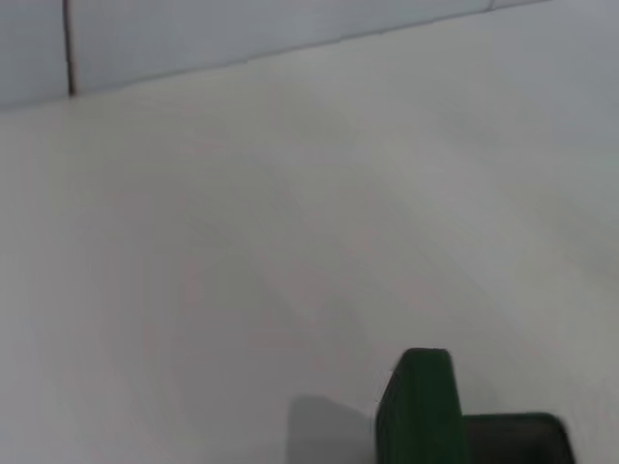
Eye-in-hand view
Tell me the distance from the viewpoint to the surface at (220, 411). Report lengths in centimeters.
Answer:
27.5 cm
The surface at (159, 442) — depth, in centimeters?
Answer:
26.2 cm
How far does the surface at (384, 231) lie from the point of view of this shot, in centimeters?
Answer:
36.5 cm
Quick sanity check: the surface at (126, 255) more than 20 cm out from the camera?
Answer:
yes
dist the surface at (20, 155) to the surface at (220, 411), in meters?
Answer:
0.196 m
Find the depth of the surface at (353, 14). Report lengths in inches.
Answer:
18.5 in
